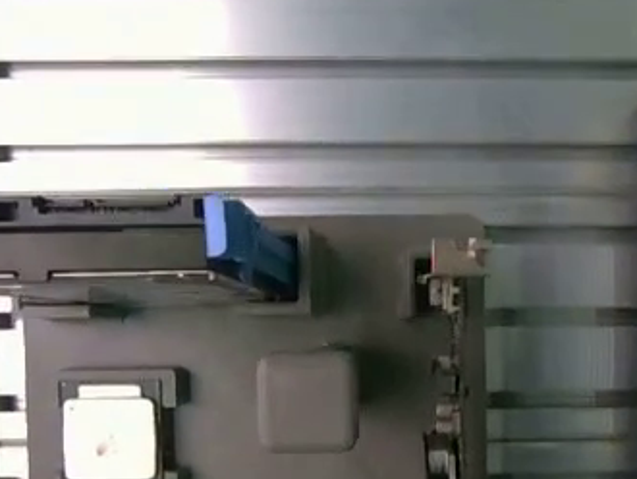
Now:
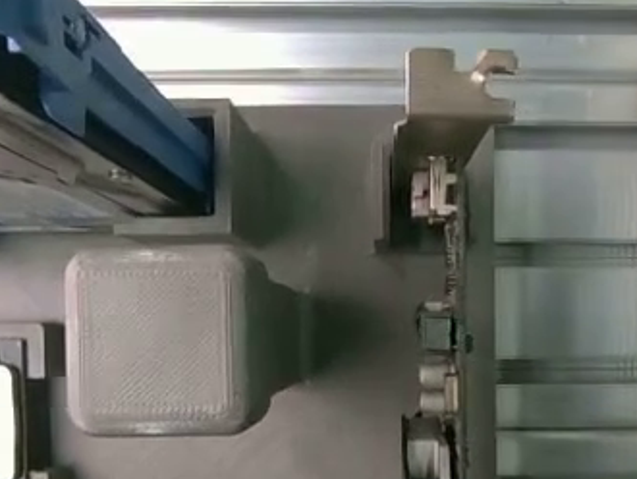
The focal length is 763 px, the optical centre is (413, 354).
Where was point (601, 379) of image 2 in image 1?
[561, 404]
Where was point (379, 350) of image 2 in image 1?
[405, 386]
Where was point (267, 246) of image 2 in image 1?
[327, 315]
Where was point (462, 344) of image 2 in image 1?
[462, 391]
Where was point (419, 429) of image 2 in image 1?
[435, 443]
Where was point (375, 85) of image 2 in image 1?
[403, 199]
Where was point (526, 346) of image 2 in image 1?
[508, 382]
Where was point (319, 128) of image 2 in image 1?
[362, 231]
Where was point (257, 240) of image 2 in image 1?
[321, 312]
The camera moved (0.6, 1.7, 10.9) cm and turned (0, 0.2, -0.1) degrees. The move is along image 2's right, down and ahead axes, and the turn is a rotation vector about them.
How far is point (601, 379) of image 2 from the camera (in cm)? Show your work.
Match in image 1: (561, 404)
Lens distortion: small
Without the rotation = (561, 404) rotated by (0, -0.2, 0.1) degrees = (558, 404)
Shift in x = 558 - 601 = -43 px
Pixels from centre = 558 - 413 = 145 px
Depth = (focal length × move right - pixels from centre × move ahead) / shift = (763 × 0.6 - 145 × 10.9) / (-43) = (457.8 - 1580.5) / (-43) = -1122.7 / (-43) = 26.1 cm
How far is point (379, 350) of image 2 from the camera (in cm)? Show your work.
Match in image 1: (405, 386)
Lens distortion: small
Without the rotation = (405, 386) rotated by (0, -0.2, 0.1) degrees = (402, 386)
Shift in y = 386 - 350 = 36 px
Pixels from centre = 386 - 354 = 32 px
Depth = (focal length × move down - pixels from centre × move ahead) / shift = (763 × 1.7 - 32 × 10.9) / 36 = (1297.1 - 348.8) / 36 = 948.3 / 36 = 26.3 cm
